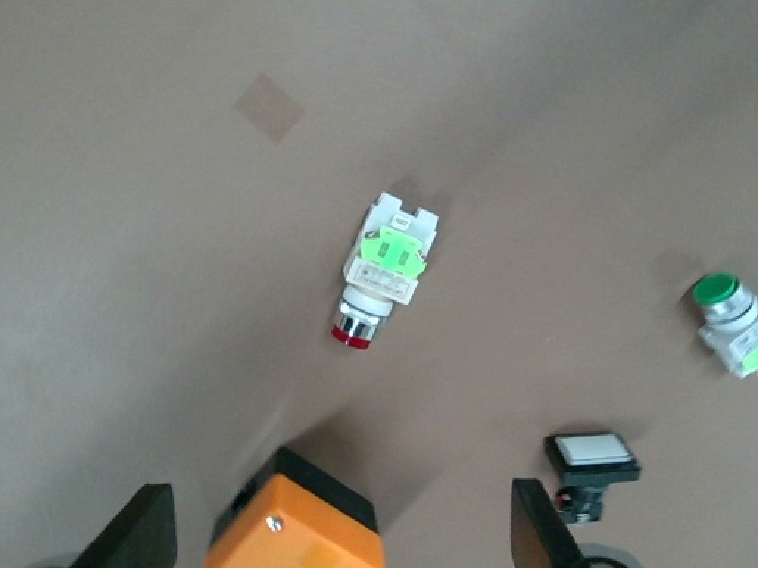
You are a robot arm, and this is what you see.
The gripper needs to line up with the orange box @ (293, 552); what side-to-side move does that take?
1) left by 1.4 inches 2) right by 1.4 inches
1)
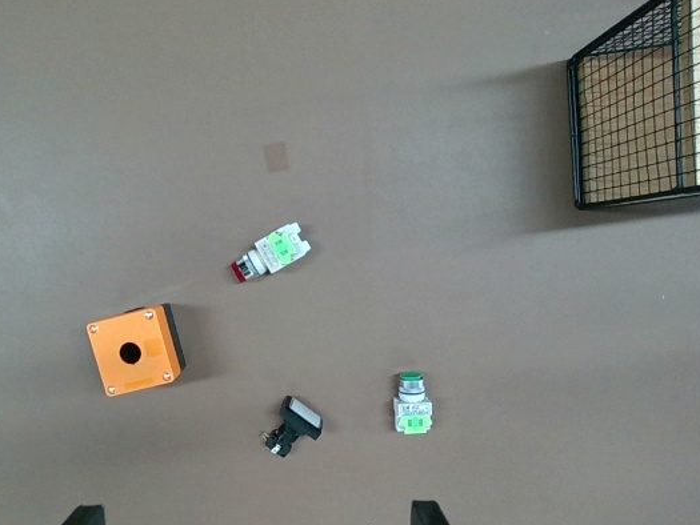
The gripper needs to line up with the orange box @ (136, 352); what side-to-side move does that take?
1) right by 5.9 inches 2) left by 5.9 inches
2)
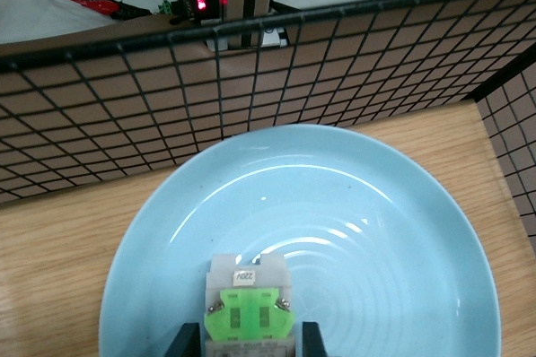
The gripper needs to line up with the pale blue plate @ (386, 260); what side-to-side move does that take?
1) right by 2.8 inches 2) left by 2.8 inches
1)
